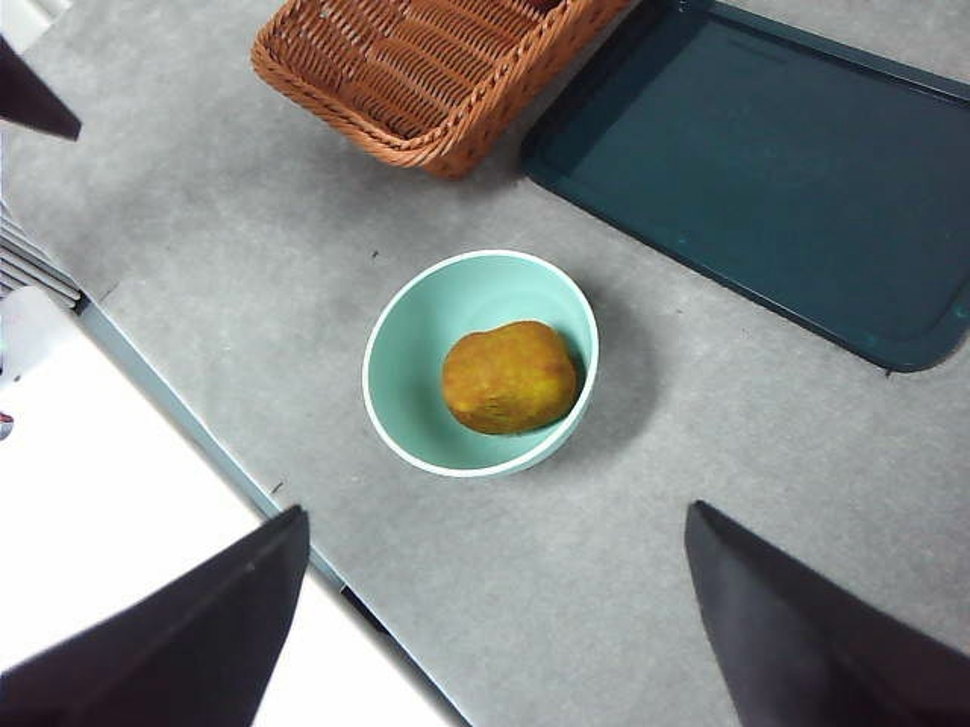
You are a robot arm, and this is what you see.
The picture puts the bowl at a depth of 37cm.
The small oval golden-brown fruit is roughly 7cm across.
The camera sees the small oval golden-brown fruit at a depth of 33cm.
